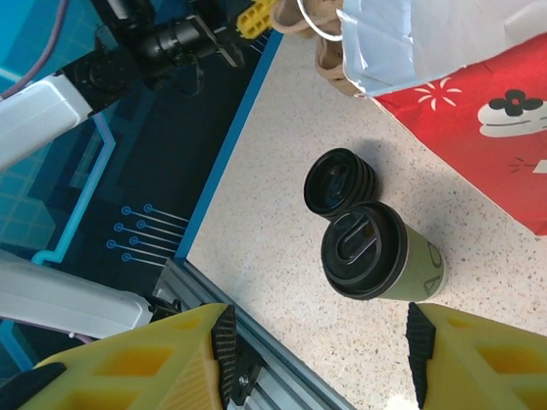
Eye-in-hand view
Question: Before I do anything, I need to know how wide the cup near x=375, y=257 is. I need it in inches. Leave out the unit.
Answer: 3.0

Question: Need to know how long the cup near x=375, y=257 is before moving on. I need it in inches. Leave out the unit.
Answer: 4.6

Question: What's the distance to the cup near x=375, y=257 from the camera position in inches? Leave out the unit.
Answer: 12.3

